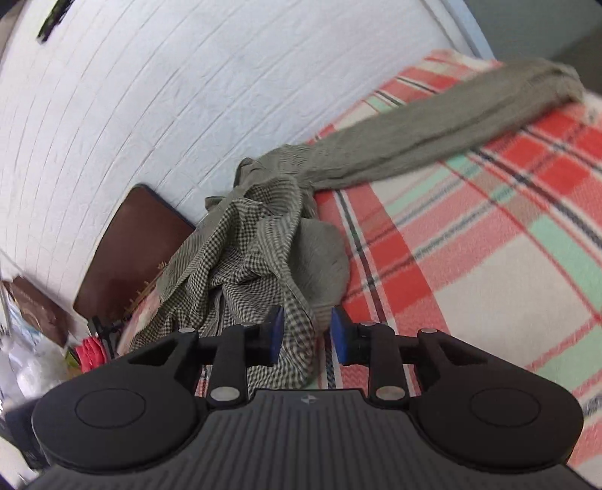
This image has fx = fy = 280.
For the point at (362, 112) and the point at (432, 284), which is farther from the camera? -> the point at (362, 112)
Can you tell how far the plaid blanket at pixel (470, 256) is from the camera? Roughly is fine. -> ~17 cm
Could you work out the distance between the point at (432, 284) and the plaid blanket at pixel (470, 256)? Roughly is fine. -> ~3 cm
Tell me the distance from the camera to the point at (432, 113). Roughly is fine. -> ~28 cm
The point at (210, 115) vs the point at (426, 153): how much deeper into the scene is the first? Roughly is fine. -> ~28 cm
How far back from the lens is the point at (521, 172)? Roughly is fine. -> ~17 cm
